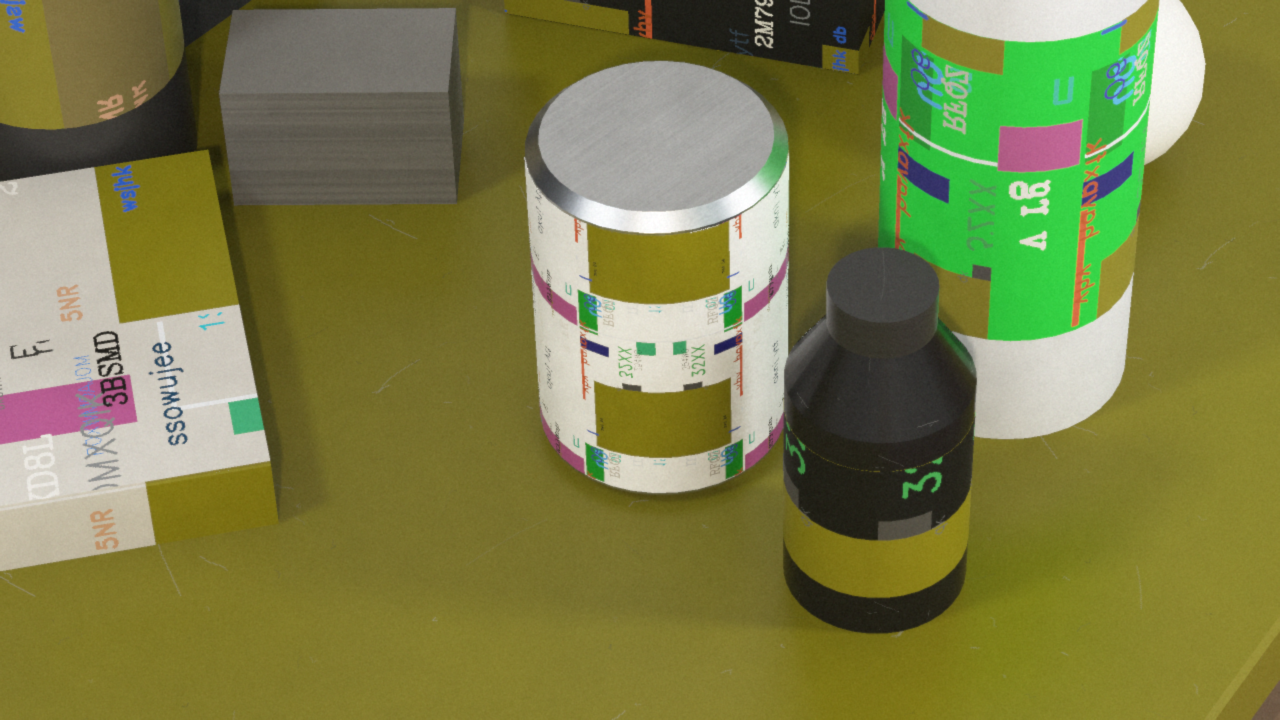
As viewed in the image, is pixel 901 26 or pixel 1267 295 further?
pixel 1267 295

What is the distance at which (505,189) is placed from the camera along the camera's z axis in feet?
3.77

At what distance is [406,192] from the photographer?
3.748 ft

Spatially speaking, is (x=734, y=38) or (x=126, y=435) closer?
(x=126, y=435)

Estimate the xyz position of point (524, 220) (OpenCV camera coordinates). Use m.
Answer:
(-0.037, -0.045, 1.139)

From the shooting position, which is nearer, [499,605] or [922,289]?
[922,289]

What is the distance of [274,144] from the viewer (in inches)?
44.48

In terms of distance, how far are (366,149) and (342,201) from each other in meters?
0.02

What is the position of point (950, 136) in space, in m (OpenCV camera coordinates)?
(0.086, -0.062, 0.989)

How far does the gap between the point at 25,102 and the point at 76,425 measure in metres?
0.12

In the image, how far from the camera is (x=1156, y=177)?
1.15 m

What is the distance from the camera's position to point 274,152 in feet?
3.71

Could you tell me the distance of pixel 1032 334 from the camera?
1.03 m

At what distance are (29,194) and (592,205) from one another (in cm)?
22.6

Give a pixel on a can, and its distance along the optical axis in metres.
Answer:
(659, 275), 0.983 metres

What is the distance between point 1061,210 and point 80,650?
30.3 cm

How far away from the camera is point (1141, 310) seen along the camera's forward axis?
1.10 m

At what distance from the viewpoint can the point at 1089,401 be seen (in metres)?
1.06
